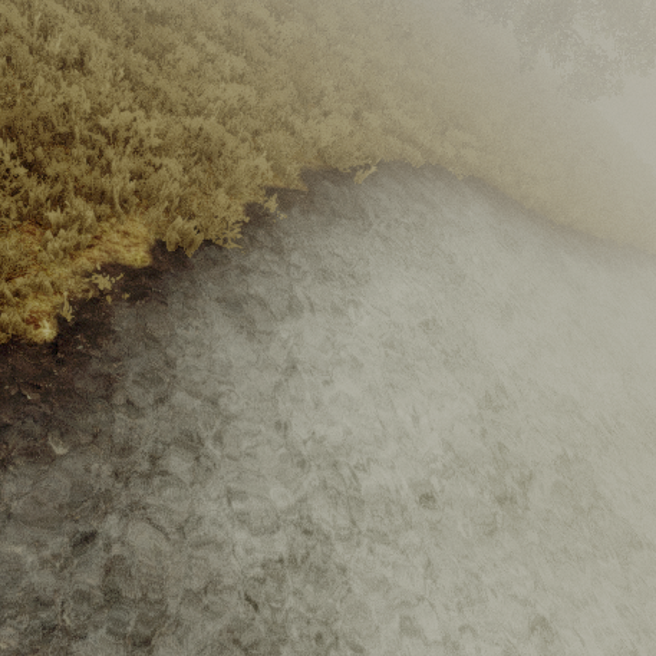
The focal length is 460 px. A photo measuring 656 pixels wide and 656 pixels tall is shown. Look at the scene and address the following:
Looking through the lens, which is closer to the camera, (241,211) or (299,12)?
(241,211)

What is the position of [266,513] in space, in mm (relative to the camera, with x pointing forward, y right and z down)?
(4280, -580, 1740)

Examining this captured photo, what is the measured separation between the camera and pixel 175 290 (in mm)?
5219

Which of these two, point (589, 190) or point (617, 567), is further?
point (589, 190)

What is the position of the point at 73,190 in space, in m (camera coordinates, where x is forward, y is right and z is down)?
(5.30, -2.93, -1.58)

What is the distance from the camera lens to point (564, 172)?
16.3 meters

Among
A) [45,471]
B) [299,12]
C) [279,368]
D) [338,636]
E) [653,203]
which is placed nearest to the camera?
[45,471]

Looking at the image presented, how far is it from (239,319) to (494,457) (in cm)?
404

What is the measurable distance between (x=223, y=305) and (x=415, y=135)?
26.8 feet

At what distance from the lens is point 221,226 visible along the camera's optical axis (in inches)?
223

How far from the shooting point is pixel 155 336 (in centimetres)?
473

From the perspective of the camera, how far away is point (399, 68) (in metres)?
13.8

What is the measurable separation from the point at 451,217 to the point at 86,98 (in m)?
7.50

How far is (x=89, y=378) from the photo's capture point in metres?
4.13

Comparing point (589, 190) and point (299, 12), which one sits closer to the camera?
point (299, 12)

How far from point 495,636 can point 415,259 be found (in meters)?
5.89

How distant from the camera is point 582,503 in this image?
682cm

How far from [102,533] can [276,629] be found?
161 cm

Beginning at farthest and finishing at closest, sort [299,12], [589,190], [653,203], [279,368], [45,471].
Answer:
[653,203], [589,190], [299,12], [279,368], [45,471]

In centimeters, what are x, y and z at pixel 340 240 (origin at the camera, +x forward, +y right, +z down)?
(763, 21, -144)

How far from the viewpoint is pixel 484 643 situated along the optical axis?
4.65 meters

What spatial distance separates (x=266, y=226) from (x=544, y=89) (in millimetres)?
25196

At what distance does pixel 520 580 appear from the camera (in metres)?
5.37
